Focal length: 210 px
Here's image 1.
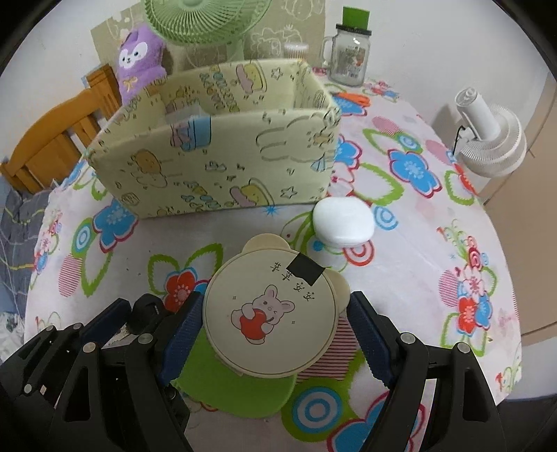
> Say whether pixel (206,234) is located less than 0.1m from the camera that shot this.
No.
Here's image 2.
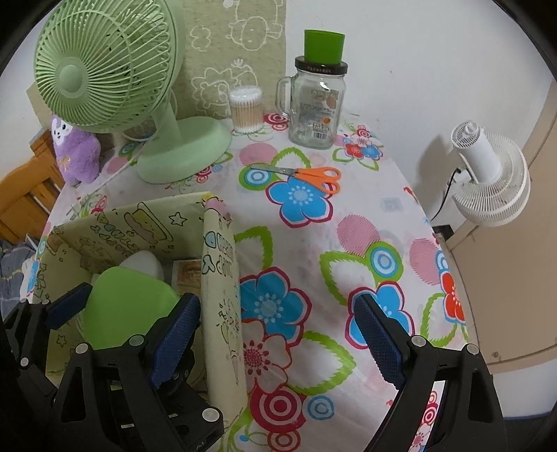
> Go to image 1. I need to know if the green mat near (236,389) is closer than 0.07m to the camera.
No.
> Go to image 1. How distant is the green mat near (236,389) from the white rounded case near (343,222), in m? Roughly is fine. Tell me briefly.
Just about 0.15m.
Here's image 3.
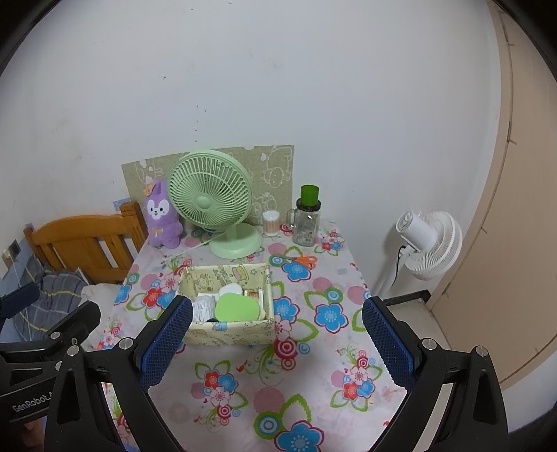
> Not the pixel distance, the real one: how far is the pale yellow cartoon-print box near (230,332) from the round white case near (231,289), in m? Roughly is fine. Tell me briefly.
Somewhere around 0.12m.
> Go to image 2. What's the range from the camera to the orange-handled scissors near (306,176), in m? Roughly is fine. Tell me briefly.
I'd estimate 0.28m.
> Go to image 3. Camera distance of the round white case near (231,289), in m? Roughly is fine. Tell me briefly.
The round white case near (231,289) sits about 0.46m away.
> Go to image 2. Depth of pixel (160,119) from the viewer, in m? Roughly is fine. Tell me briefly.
About 0.25m from the camera.
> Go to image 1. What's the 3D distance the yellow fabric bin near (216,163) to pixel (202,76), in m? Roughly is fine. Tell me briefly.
Close to 0.16m.
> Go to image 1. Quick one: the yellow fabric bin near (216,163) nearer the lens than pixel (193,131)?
No.
